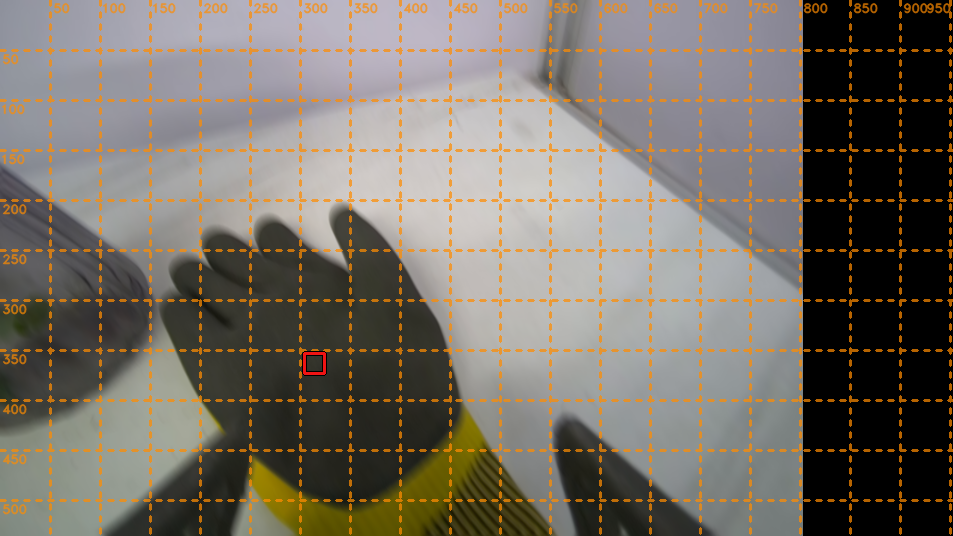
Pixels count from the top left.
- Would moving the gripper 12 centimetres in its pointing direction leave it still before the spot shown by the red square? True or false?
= False
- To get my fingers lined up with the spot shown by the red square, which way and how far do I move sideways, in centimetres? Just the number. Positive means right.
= -4.1
